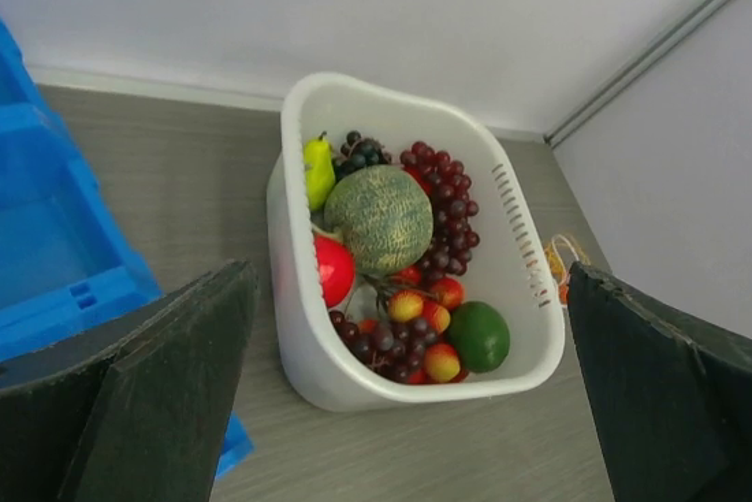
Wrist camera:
(1) I want to know the distance between the gripper fingertips and the blue bin at pixel (x=63, y=274). [millimeters]
Solution: 434
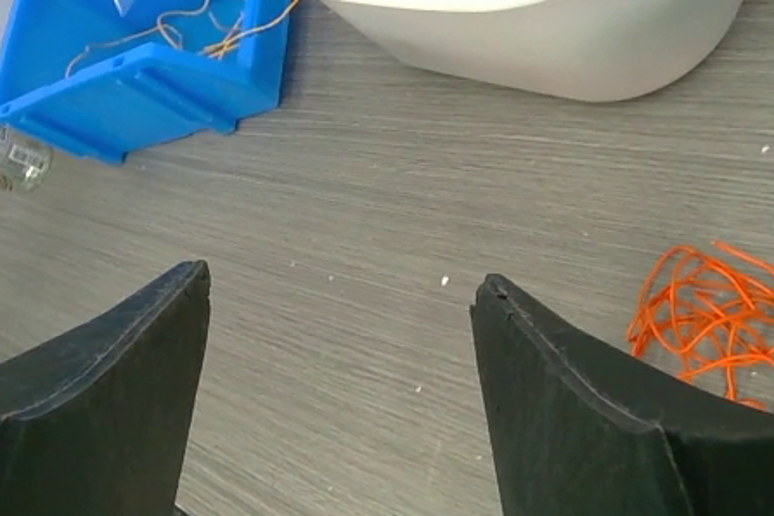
(2) I want to know the distance between the gripper fingertips and the blue bin at pixel (x=146, y=92). [millimeters]
Solution: 362
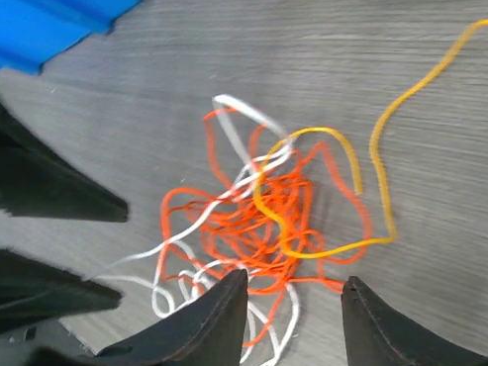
(3) I want to know the distance between the gripper fingertips and the blue bin at pixel (x=27, y=32). [millimeters]
Solution: 386
